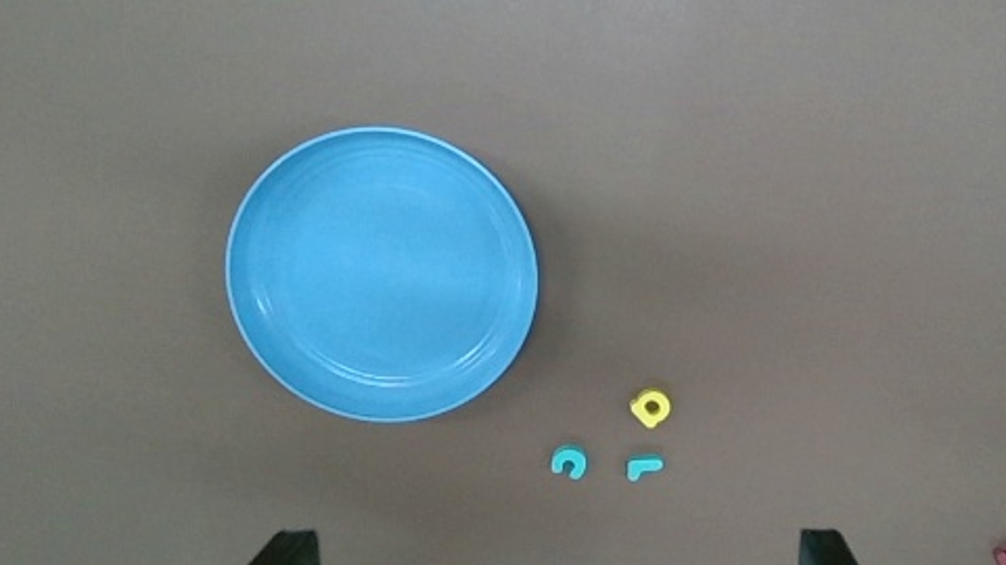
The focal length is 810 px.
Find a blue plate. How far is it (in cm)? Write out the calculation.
Pixel: (381, 258)
Opposite edges: (226, 275), (536, 275)
Size in pixels = 536 - 226 = 310 px
Actual size ≈ 19.8 cm
Depth = focal length * actual size / size in pixels = 810 * 19.8 / 310 = 51.7 cm
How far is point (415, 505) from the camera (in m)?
0.590
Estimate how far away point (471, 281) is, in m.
0.547
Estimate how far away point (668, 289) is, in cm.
56.5
